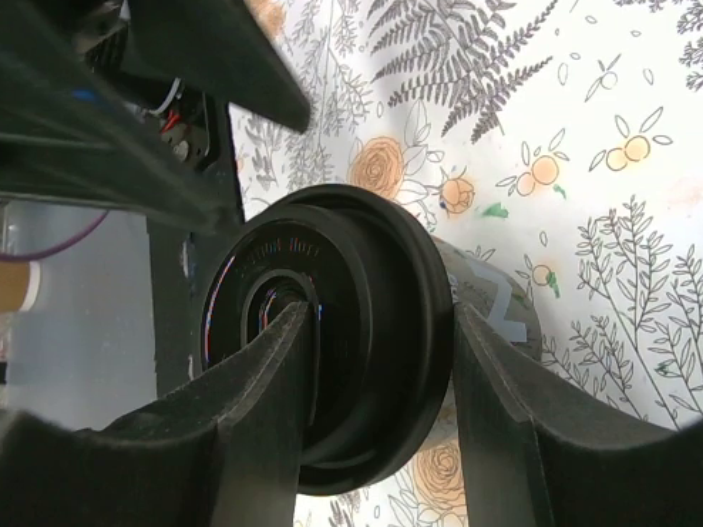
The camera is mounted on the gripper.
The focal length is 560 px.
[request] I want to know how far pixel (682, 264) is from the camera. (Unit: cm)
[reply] ~17.9cm
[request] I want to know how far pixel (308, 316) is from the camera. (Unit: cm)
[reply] ~13.7cm
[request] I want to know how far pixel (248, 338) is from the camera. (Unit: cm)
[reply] ~16.6cm
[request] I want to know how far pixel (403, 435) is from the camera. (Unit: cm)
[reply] ~13.6cm
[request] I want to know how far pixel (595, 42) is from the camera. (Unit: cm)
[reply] ~21.4cm
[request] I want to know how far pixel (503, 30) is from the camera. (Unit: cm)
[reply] ~24.9cm
